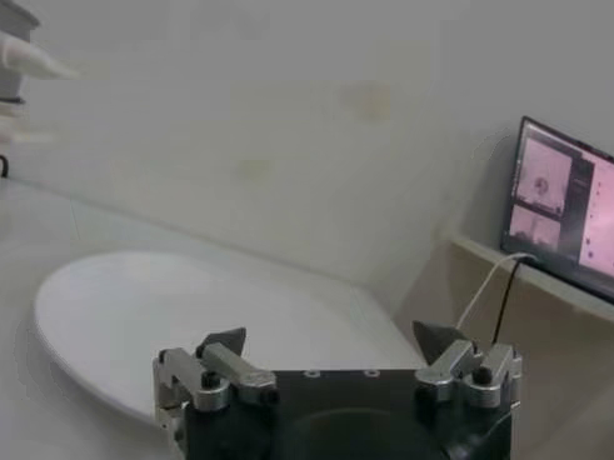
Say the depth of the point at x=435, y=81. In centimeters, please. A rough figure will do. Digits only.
74
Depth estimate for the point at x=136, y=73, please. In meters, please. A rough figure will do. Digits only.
0.65
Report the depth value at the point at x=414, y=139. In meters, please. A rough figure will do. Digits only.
0.75
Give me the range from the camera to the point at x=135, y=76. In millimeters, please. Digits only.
655
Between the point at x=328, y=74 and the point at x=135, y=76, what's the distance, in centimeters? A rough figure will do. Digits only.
31
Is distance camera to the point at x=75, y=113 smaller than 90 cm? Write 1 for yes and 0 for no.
1
